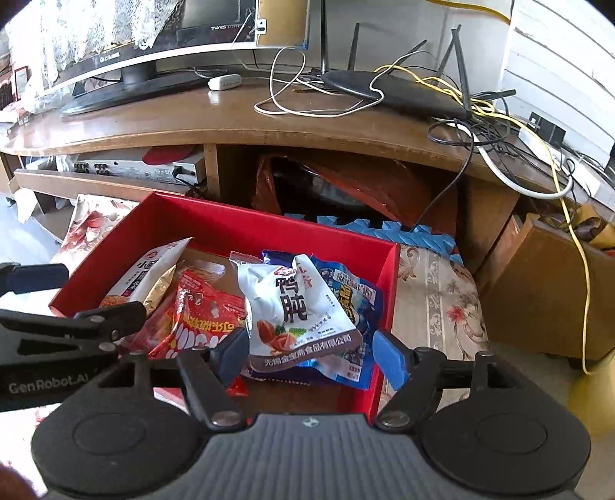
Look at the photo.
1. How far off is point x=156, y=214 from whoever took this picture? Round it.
30 centimeters
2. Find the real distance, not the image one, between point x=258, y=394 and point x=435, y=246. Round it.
29 centimeters
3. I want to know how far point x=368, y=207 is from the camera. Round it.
41 centimeters
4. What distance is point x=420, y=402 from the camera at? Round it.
6 centimeters
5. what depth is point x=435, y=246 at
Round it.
36 centimeters
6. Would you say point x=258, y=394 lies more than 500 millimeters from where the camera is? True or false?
false
